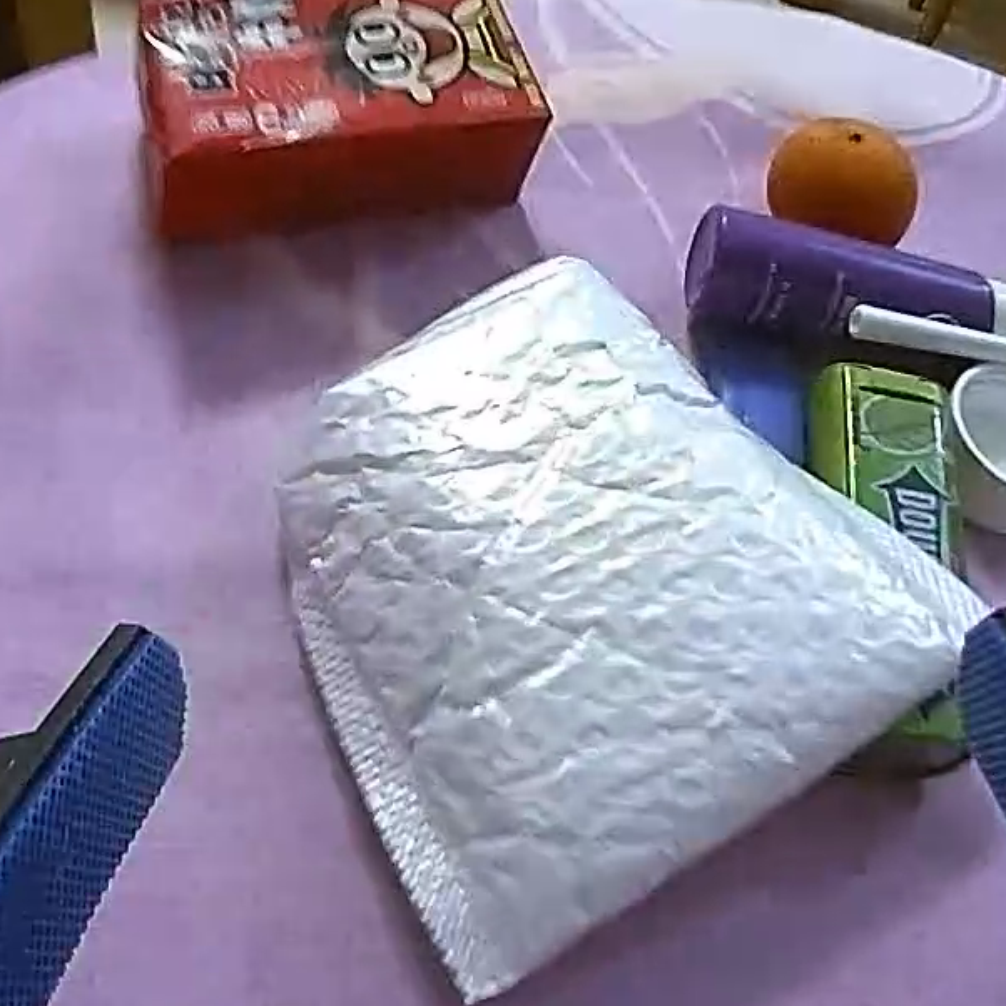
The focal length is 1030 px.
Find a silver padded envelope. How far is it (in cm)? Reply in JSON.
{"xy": [595, 590], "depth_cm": 14.6}
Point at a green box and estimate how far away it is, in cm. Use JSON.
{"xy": [879, 442], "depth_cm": 19.5}
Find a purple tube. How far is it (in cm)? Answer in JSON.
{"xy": [829, 293], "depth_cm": 21.3}
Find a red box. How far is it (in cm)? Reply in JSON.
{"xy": [338, 106], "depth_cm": 20.5}
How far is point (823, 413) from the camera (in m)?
0.201
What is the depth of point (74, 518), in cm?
16.4
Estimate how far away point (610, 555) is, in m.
0.149
